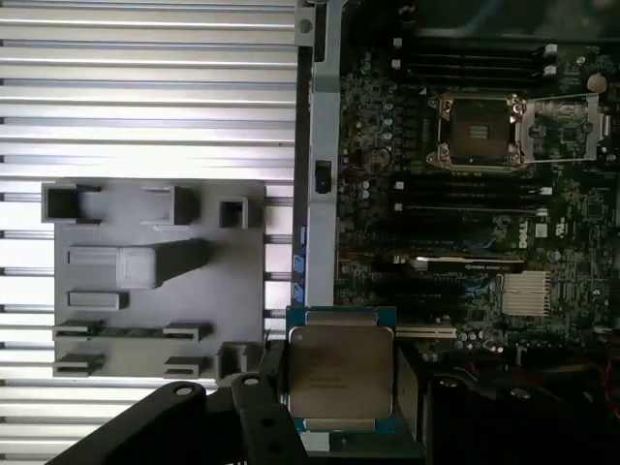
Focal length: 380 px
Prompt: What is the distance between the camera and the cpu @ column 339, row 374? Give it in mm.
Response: 156 millimeters

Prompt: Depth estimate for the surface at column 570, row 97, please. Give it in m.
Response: 0.378 meters

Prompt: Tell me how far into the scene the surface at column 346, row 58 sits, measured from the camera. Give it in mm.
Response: 375 millimeters

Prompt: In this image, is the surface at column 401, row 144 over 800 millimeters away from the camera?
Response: no

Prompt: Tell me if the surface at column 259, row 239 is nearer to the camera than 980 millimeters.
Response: yes

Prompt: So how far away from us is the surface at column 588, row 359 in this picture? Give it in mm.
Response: 336 millimeters

